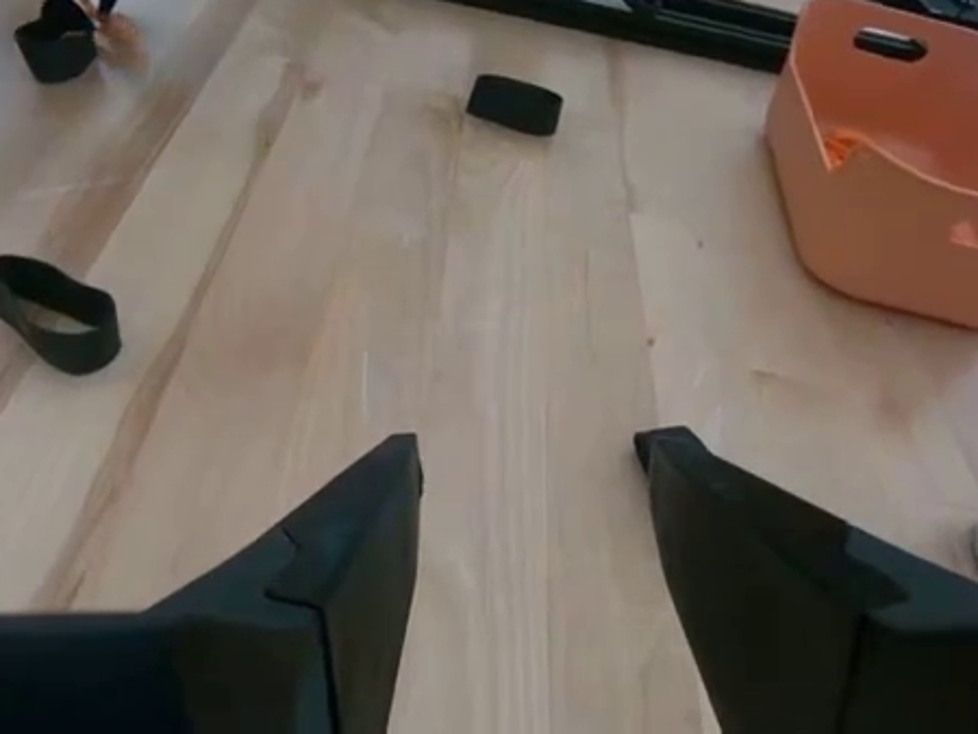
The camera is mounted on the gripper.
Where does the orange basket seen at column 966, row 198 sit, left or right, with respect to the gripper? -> right
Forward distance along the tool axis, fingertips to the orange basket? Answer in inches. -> 8 inches
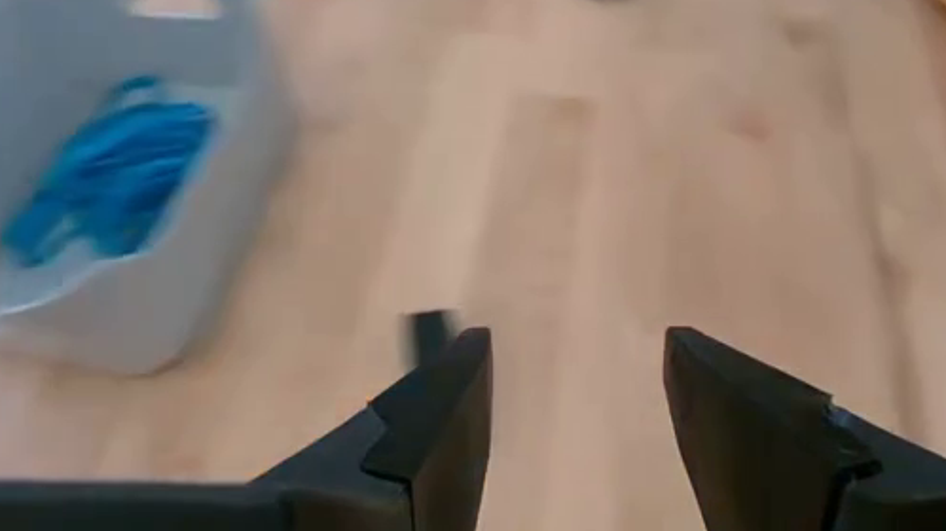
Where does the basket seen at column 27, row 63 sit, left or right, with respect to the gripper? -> left
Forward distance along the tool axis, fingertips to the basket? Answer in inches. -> 9 inches
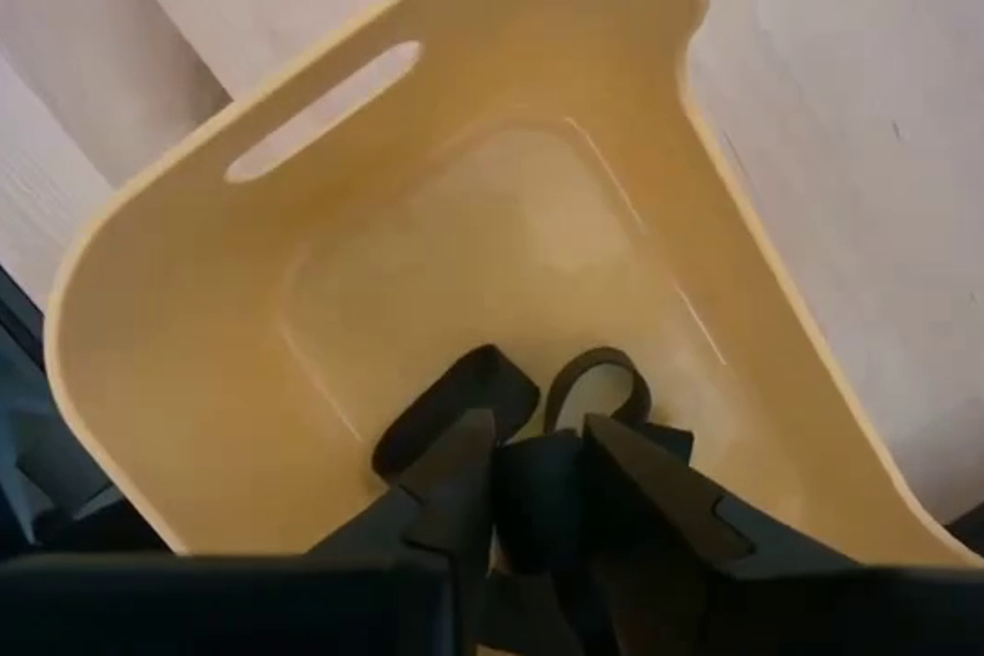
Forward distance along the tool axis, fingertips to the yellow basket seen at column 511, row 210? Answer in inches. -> 4 inches
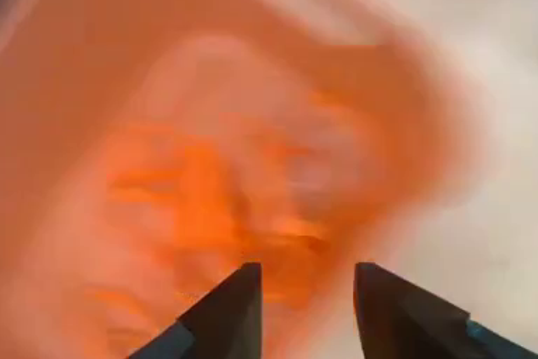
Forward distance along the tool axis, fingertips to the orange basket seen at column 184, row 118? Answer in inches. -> 5 inches
